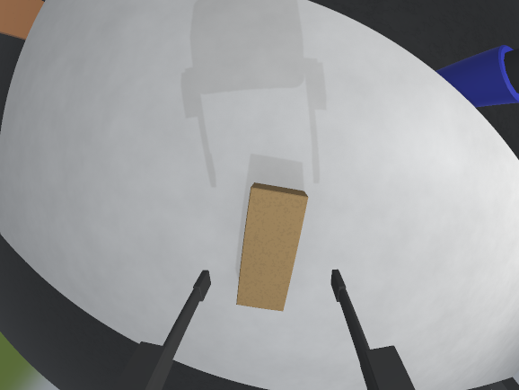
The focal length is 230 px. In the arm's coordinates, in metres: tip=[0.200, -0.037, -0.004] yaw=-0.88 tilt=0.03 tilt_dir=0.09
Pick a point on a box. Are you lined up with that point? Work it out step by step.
Box: at (269, 245)
Going straight down, the gripper lands at: (271, 254)
Gap right in the picture ≈ -0.001 m
Gap up in the picture ≈ 0.008 m
Picture right, in the arm's axes = (cos(yaw), sin(yaw)) = (cos(-0.88), sin(-0.88)) = (0.637, -0.771)
Picture up, in the arm's axes = (-sin(yaw), cos(yaw)) = (0.771, 0.637)
Move = gap right * picture right + gap up * picture up = -0.001 * (0.637, -0.771) + 0.008 * (0.771, 0.637) = (0.006, 0.006) m
New position = tip + move = (0.200, -0.037) + (0.006, 0.006) = (0.206, -0.031) m
Length of the move = sqrt(0.006^2 + 0.006^2) = 0.008 m
Lined up (within 0.02 m)? 0.008 < 0.02, so yes
